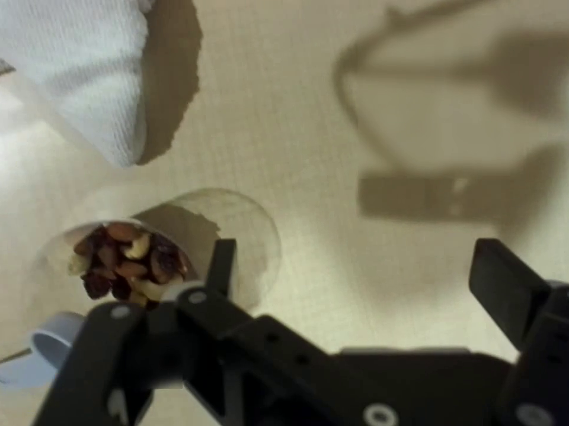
[request] depth of the spot at (51, 394)
[centimeters]
[reply] roughly 8 centimeters
[request] Is the spot at (118, 267) nearer to the point the photo was taken from than the spot at (273, 377)? Write 1 for yes and 0 for no.
[reply] 0
[request] between the spot at (309, 136) and the spot at (440, 336) which is further from camera
[reply] the spot at (440, 336)
[request] Guess how far the spot at (11, 300) is from the lens. [centimeters]
[reply] roughly 28 centimeters
[request] In this picture, how far from the camera is the spot at (393, 93) (centimeters)?
[reply] roughly 28 centimeters
